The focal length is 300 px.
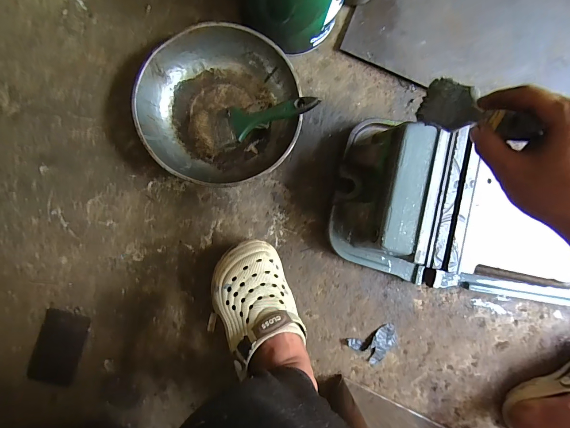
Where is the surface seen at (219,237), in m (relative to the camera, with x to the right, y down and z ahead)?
(-0.112, 0.040, 0.520)

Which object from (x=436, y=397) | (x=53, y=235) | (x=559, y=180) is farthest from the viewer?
(x=436, y=397)

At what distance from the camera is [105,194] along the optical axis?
19.87 inches

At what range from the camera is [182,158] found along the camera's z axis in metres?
0.492

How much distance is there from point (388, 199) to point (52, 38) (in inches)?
23.20

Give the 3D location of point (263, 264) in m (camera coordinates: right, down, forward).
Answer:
(-0.032, 0.077, 0.463)

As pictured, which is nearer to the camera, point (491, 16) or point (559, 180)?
point (559, 180)

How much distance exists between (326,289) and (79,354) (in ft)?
1.416

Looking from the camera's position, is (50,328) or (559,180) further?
(50,328)

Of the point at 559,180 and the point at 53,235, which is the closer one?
the point at 559,180

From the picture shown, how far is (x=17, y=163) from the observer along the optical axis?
0.484 m

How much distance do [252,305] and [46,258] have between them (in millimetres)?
348

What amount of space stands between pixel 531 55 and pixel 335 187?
44.3 cm

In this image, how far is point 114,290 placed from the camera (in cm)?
50.8

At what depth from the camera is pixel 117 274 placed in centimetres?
50.9

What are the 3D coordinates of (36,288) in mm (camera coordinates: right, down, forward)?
(-409, 122, 499)

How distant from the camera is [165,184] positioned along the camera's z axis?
510 millimetres

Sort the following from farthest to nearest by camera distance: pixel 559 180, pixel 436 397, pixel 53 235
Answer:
pixel 436 397, pixel 53 235, pixel 559 180

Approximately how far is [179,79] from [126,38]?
11.2 centimetres

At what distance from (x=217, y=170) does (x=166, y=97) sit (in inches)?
5.66

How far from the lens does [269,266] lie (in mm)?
467

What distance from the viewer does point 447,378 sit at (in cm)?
55.2

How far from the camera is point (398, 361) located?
1.781 ft
